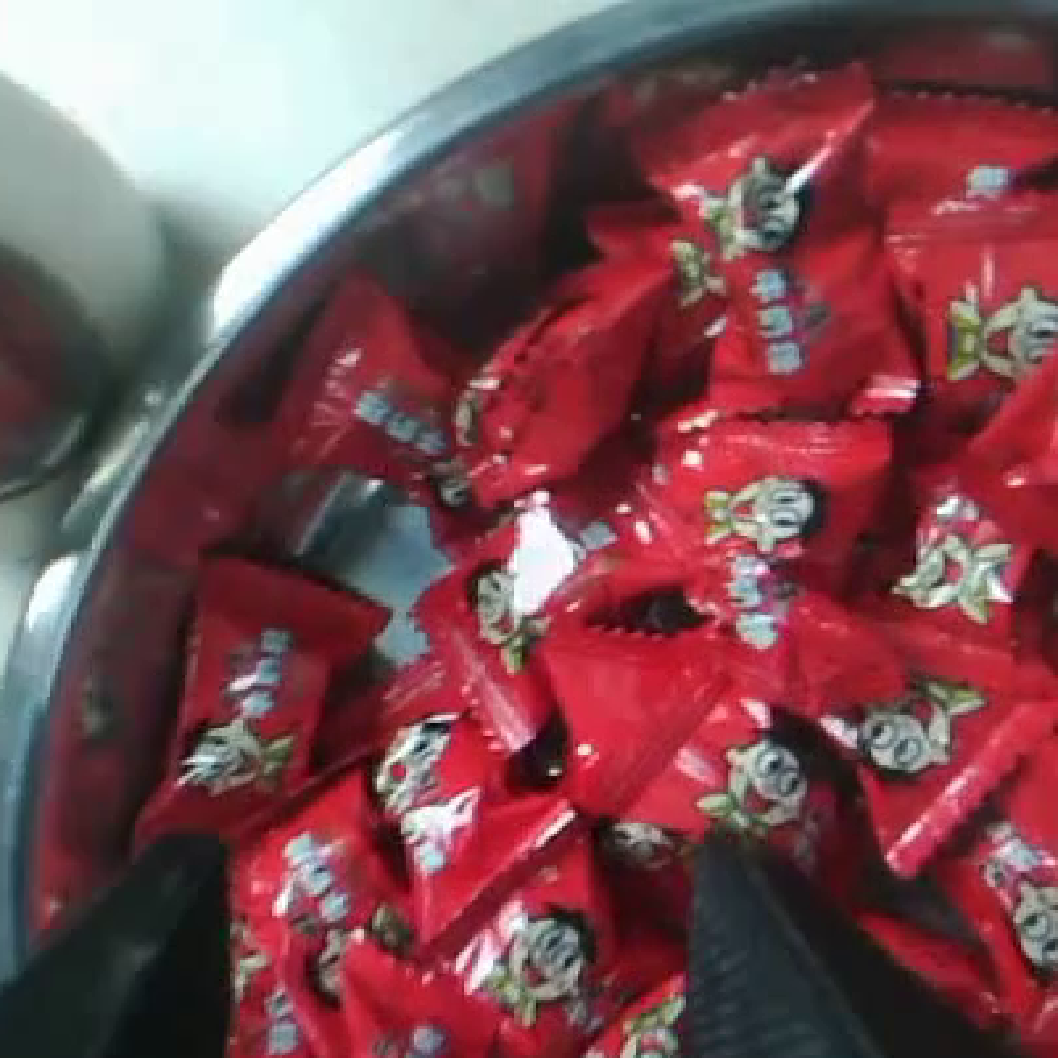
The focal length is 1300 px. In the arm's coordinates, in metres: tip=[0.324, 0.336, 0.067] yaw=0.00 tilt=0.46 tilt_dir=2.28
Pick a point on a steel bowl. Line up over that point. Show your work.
Steel bowl: at (93, 666)
Going straight down, the gripper lands at: (584, 811)
Offset right in the picture ~ -0.068 m
Offset up in the picture ~ 0.017 m
Picture right, in the arm's axes = (cos(yaw), sin(yaw)) = (cos(0.00), sin(0.00)) = (1.000, 0.000)
Picture up, in the arm's axes = (-sin(yaw), cos(yaw)) = (0.000, 1.000)
Move = offset right * picture right + offset up * picture up = -0.068 * (1.000, 0.000) + 0.017 * (0.000, 1.000) = (-0.068, 0.017) m
Target = tip + move = (0.324, 0.336) + (-0.068, 0.017) = (0.256, 0.353) m
Distance to move = sqrt((-0.068)**2 + 0.017**2) = 0.070 m
Lined up to begin with (within 0.02 m)? 0.070 >= 0.02, so no
